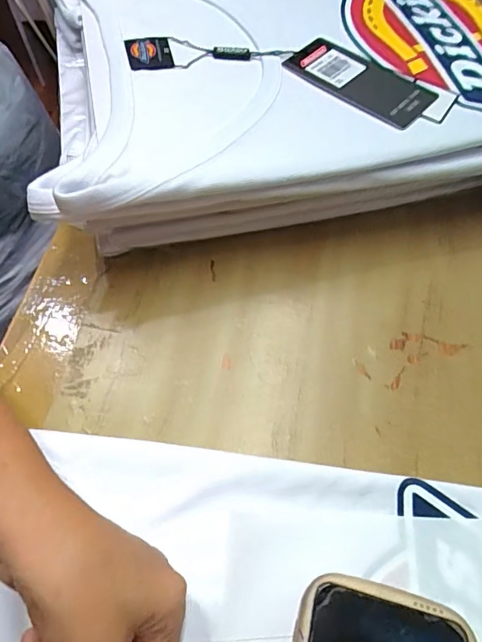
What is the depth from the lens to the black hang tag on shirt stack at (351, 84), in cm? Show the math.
Edge pixels: (297, 51), (421, 115)
Actual size across the line of sight ≈ 10.3 cm
Size in pixels = √((421 - 297)² + (115 - 51)²) = 140 px
Focal length ≈ 470 px
Depth = focal length · actual size / size in pixels = 470 · 10.3 / 140 = 34.6 cm
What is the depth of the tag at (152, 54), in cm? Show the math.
Edge pixels: (126, 53), (172, 53)
Actual size across the line of sight ≈ 3.4 cm
Size in pixels = 172 - 126 = 46 px
Depth = focal length · actual size / size in pixels = 470 · 3.4 / 46 = 34.7 cm
